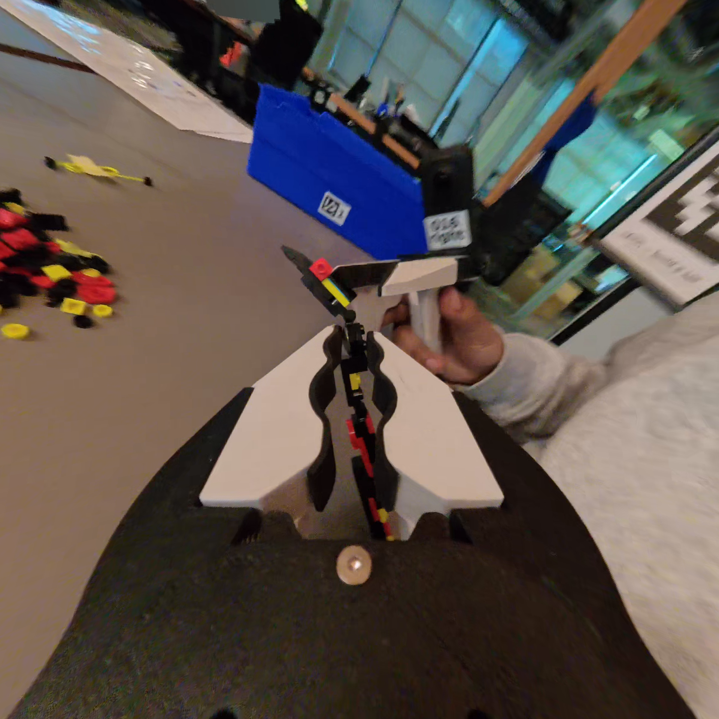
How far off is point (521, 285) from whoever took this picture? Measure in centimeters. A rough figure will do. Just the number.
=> 415
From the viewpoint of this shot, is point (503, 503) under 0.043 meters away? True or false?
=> False
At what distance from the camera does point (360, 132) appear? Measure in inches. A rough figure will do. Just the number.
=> 62
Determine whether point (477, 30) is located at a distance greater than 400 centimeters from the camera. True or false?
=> True
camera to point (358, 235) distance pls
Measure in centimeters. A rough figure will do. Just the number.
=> 46
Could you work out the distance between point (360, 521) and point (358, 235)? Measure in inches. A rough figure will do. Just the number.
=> 16
